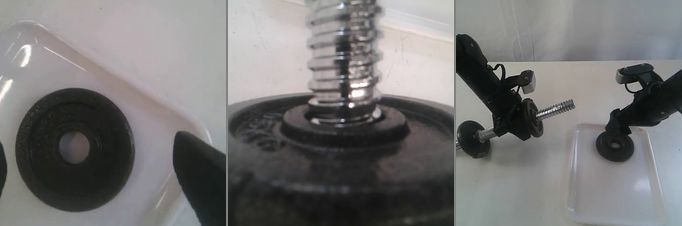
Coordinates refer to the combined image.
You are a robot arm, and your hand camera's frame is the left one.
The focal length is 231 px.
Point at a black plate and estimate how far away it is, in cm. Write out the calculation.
Pixel: (108, 160)
Endpoints: (75, 88), (75, 211)
Span in pixels = 211 - 88 = 123 px
True span ~ 9.2 cm
Distance from the camera = focal length * true span / span in pixels = 231 * 9.2 / 123 = 17.3 cm
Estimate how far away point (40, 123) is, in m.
0.184
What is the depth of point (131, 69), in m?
0.194
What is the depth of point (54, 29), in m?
0.207
